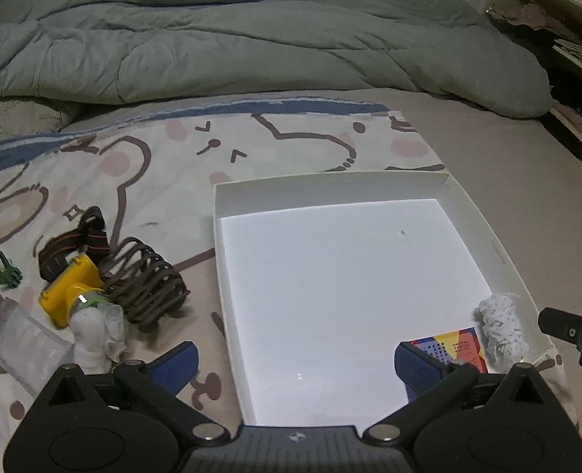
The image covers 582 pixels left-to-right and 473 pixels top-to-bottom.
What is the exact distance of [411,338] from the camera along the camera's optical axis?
0.875ft

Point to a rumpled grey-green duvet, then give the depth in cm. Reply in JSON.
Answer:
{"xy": [256, 43], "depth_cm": 56.2}

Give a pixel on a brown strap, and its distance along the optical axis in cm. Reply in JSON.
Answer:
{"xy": [96, 242], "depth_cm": 27.2}

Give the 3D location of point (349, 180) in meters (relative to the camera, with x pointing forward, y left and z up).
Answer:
(0.354, -0.071, 0.069)

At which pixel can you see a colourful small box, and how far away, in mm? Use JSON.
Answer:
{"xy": [455, 347], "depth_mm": 243}

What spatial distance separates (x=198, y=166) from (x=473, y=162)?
528 mm

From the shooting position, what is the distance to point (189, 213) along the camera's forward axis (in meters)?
0.347

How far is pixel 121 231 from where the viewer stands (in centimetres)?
32.0

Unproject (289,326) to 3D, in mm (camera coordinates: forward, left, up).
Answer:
(268, 2, -83)

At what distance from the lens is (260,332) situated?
0.262 metres

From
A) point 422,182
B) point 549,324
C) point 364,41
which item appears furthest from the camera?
point 364,41

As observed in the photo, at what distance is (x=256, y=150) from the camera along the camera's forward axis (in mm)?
424

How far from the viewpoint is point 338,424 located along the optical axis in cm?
21.2

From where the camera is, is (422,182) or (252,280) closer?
(252,280)

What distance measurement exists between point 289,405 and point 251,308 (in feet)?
0.322

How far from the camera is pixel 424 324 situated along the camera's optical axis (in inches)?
10.95

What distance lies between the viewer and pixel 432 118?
0.629 metres

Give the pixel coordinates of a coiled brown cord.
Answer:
[147,284]

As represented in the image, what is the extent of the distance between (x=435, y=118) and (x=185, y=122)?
56.7cm

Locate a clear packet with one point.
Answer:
(23,345)

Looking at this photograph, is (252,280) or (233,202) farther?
(233,202)

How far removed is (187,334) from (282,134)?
1.077 feet

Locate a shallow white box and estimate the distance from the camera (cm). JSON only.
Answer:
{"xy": [329, 185], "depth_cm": 35.2}
